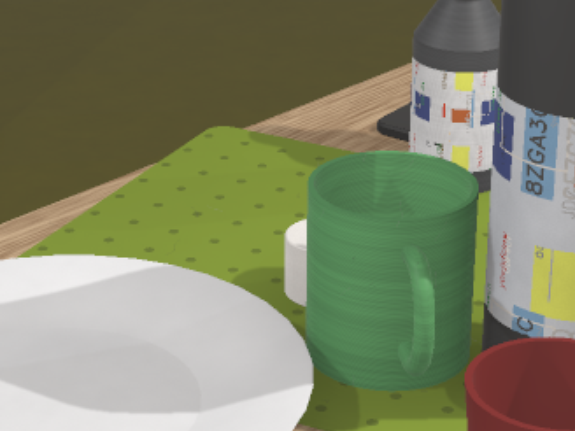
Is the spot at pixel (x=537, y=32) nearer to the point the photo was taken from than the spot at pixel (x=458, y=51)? Yes.
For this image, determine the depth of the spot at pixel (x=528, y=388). 0.699 m.
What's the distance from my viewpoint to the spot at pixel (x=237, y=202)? 1.077 m.
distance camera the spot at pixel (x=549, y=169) 0.803 m.
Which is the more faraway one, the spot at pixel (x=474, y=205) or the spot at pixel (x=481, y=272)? The spot at pixel (x=481, y=272).
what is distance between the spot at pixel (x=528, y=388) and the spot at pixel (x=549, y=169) 0.140 m.
